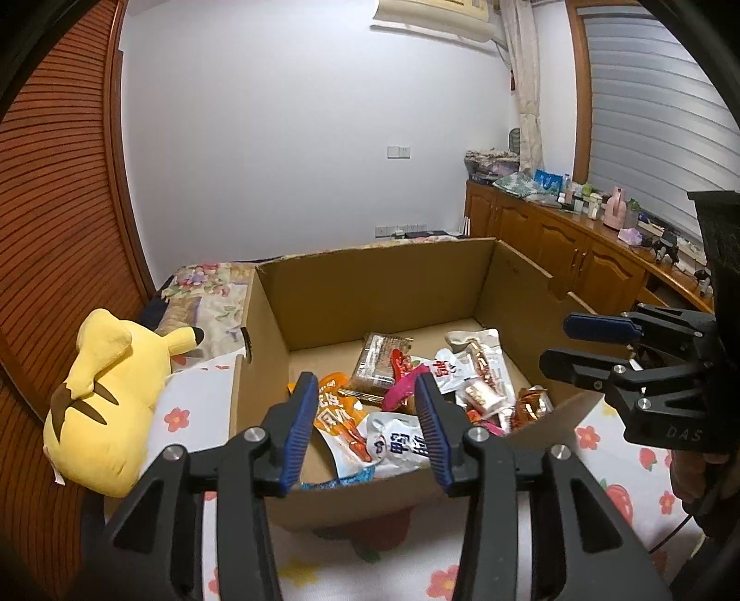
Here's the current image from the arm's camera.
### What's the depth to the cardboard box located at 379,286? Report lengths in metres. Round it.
That's 0.33 metres.

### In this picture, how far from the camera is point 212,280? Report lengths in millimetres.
Approximately 1024 millimetres.

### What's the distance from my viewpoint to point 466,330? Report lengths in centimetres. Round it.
Maybe 38 centimetres.

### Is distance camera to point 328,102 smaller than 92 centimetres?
no

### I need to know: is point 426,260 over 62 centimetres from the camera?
no

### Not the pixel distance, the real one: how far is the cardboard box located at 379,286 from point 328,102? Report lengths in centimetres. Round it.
I get 170 centimetres.

